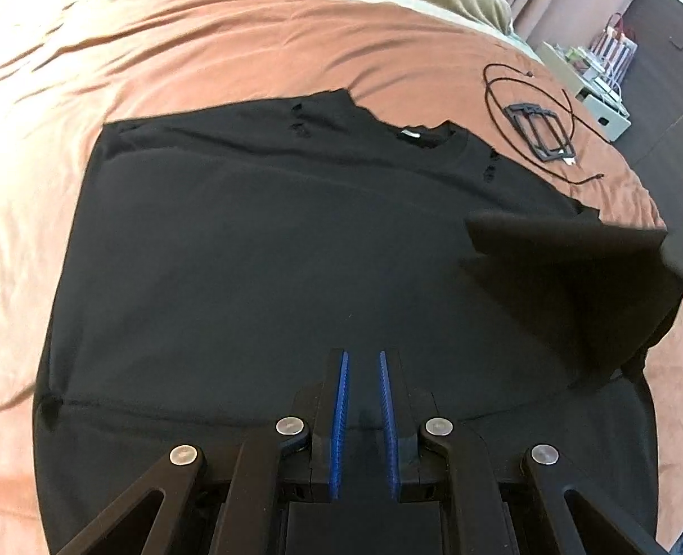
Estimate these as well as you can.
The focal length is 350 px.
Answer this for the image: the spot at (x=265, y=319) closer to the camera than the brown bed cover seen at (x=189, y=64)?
Yes.
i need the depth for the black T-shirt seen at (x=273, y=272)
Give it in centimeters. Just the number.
23.3
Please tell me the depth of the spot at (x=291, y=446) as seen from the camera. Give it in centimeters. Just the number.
7.1
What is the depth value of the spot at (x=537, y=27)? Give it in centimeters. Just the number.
100.6
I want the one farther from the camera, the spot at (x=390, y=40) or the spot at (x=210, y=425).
spot at (x=390, y=40)
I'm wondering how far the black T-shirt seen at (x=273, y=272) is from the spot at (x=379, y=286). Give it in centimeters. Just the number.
7.6
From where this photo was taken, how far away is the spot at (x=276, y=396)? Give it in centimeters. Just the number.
19.1
